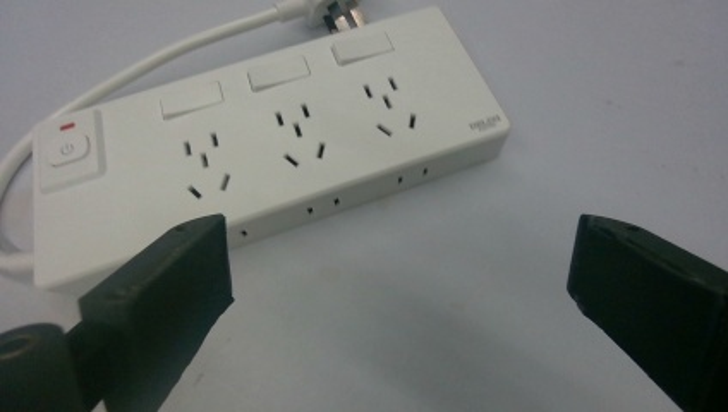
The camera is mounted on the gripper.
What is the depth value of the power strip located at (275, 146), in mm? Approx. 169 millimeters.
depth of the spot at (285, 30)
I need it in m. Approx. 0.231 meters.
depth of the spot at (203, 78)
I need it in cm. Approx. 18.5 centimeters.
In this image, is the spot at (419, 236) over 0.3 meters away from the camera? No.
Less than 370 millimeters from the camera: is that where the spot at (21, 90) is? Yes.
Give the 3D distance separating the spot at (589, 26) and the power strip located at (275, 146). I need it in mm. Approx. 200 millimeters.
